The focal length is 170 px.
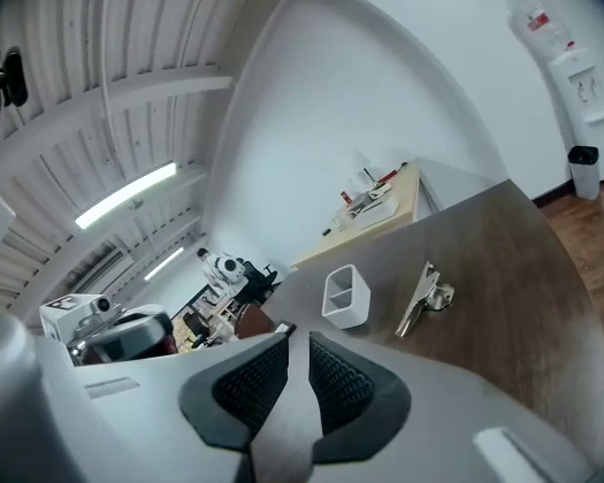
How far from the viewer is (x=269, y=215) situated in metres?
2.783

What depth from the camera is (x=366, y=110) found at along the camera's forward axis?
49.32 inches

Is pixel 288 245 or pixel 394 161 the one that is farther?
pixel 288 245

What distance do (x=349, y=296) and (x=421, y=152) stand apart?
1.493 metres

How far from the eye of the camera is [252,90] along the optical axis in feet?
5.201

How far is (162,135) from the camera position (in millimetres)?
1713

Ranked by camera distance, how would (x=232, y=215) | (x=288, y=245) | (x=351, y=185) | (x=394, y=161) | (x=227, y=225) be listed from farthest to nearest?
(x=227, y=225) → (x=232, y=215) → (x=288, y=245) → (x=351, y=185) → (x=394, y=161)

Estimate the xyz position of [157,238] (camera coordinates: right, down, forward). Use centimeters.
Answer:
(-343.0, -9.9, 342.1)

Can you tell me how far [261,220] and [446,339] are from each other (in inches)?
117.41

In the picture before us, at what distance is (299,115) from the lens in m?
1.572

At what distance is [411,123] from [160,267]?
527.8 cm

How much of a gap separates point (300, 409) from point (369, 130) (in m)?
1.811

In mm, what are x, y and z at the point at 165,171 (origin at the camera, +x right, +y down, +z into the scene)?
(-1515, -789, 1574)

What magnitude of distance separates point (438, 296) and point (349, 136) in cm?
163.7

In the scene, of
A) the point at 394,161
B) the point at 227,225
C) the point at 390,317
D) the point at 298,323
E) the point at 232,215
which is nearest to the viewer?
the point at 390,317

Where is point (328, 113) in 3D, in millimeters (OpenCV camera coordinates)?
(248, -1205, 1425)

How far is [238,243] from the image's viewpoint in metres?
4.037

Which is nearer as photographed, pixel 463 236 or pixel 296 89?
pixel 463 236

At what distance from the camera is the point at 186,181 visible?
8.380 ft

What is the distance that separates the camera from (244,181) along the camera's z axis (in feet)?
8.537

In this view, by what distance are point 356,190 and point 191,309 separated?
5.254 metres

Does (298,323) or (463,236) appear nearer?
(463,236)

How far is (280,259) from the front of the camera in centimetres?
342.0
